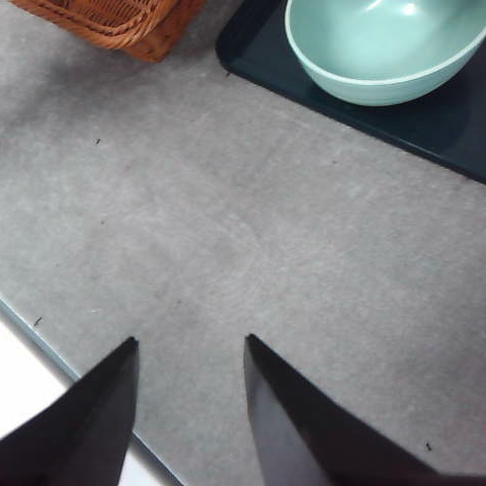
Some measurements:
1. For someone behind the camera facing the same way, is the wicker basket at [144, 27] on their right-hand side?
no
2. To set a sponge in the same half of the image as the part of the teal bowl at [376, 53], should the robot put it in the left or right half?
right
